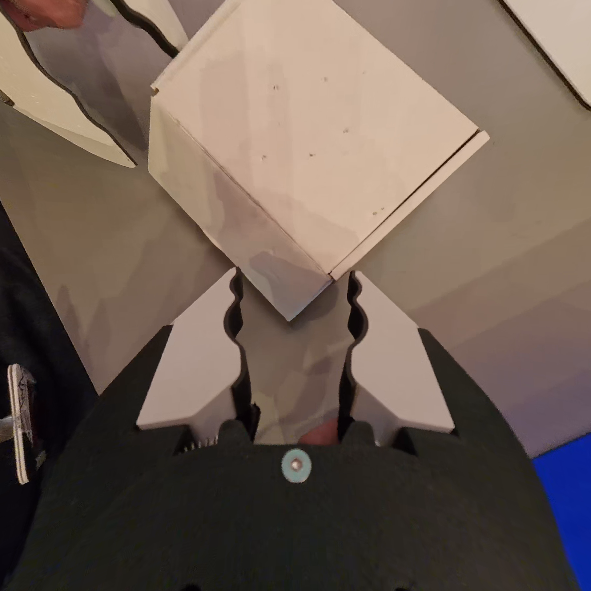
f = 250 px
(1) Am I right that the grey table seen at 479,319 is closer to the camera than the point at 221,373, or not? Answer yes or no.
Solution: No.
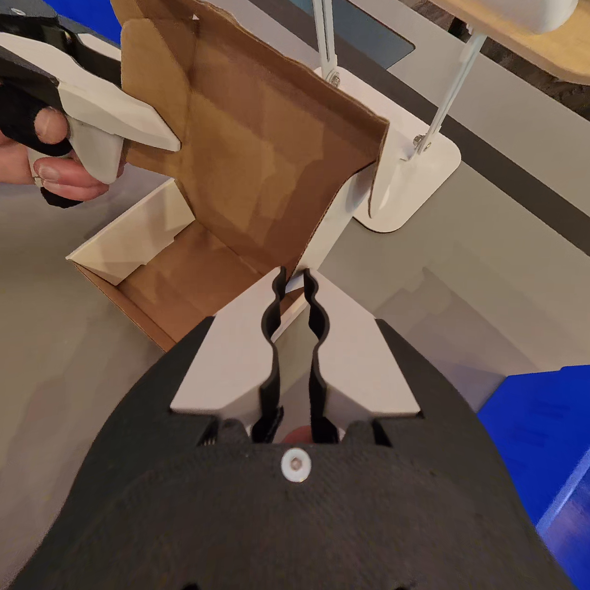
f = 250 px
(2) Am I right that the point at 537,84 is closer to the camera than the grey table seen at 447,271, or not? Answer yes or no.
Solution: No.
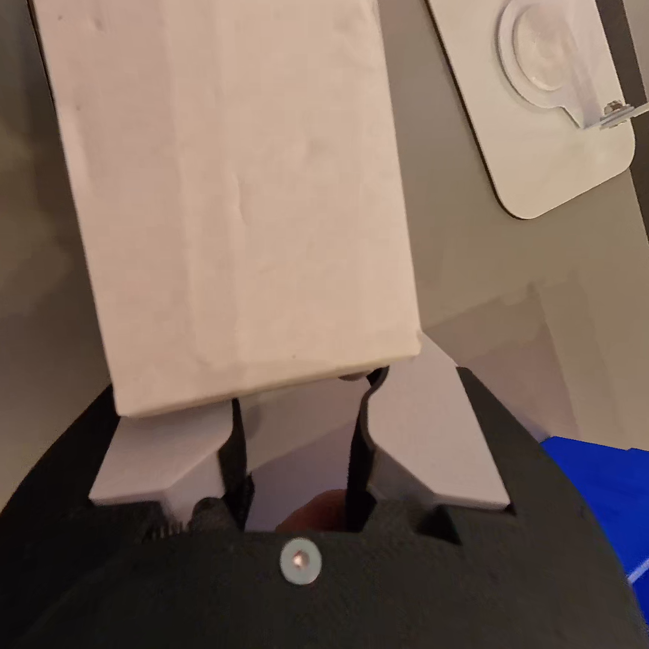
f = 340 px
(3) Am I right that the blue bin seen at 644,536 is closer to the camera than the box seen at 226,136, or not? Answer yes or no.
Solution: No.
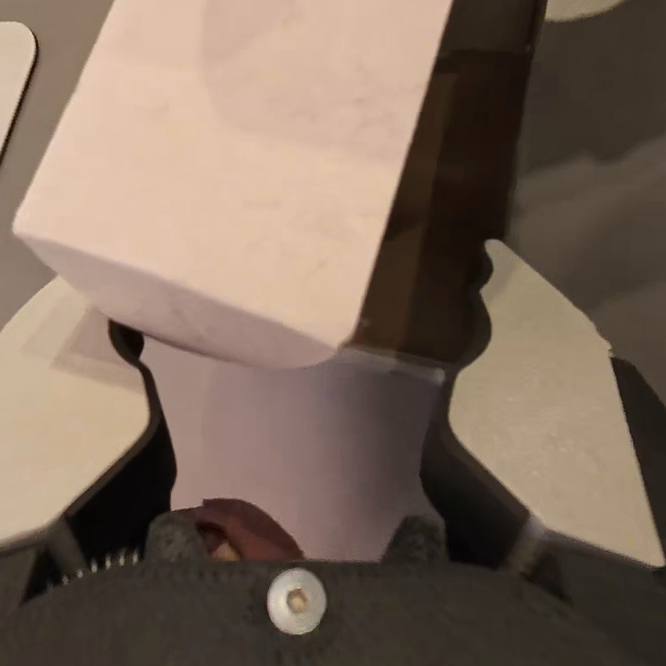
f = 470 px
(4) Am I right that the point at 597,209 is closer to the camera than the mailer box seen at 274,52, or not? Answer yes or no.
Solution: No.
